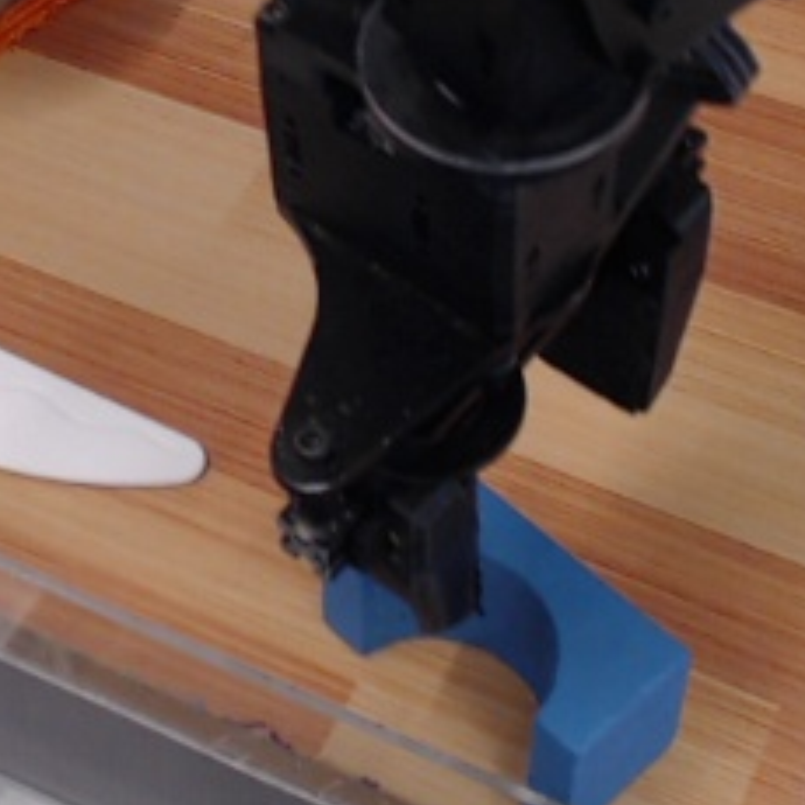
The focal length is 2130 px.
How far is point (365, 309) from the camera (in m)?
0.318
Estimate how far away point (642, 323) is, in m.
0.362
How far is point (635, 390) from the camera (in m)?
0.377
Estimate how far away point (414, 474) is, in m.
0.315
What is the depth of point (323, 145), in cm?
31.0
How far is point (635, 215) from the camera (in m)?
0.347
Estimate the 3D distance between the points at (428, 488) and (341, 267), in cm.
3.6
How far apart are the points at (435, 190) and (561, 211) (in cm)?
1.9
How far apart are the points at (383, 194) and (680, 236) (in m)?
0.062
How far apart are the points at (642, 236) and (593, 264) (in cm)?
2.8
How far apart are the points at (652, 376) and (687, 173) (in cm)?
4.3
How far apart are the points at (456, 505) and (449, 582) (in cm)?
2.2
